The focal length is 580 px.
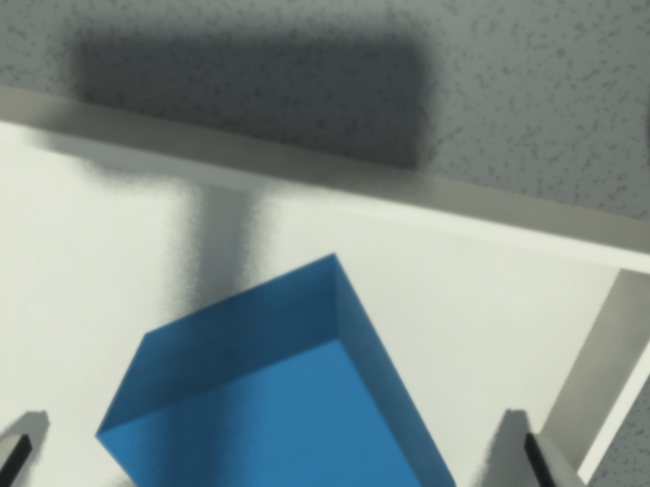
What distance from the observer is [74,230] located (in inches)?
4.53

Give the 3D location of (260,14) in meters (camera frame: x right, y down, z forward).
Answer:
(-0.011, -0.040, 0.101)

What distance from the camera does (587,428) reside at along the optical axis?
120 mm

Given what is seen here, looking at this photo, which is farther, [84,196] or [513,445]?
[513,445]

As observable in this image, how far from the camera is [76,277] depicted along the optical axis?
0.12 meters

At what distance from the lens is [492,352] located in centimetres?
12.8

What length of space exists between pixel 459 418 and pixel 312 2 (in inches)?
3.79

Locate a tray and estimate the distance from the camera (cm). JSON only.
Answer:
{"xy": [205, 246], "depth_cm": 11.7}

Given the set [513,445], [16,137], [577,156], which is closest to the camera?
[16,137]

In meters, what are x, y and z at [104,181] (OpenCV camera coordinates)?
(-0.042, -0.012, 0.111)

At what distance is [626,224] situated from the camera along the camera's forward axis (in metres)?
0.11

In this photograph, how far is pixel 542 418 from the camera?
0.446 ft

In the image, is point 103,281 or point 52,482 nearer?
point 103,281

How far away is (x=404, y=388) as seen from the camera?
0.427 ft

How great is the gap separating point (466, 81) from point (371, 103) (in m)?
0.02

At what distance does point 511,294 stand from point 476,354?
0.02 m

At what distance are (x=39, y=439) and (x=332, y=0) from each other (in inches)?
4.69

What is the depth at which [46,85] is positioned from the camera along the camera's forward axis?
10.6 centimetres

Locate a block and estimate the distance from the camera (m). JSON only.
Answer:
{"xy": [271, 397], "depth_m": 0.094}
